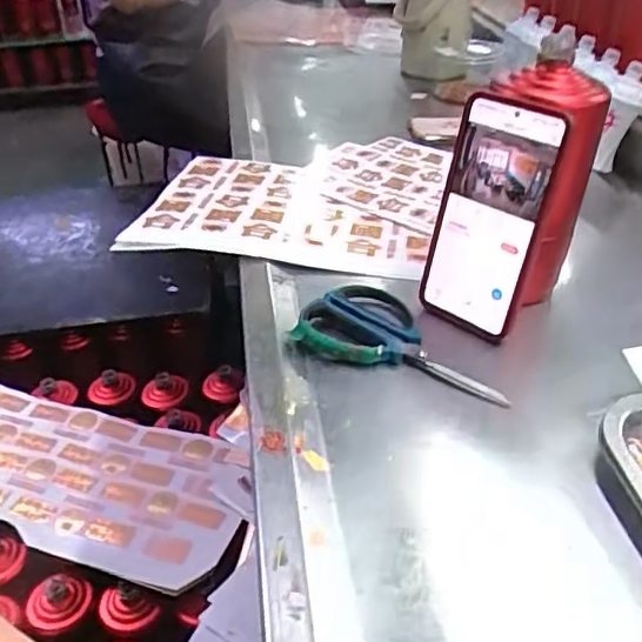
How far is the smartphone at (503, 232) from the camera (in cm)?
49.1
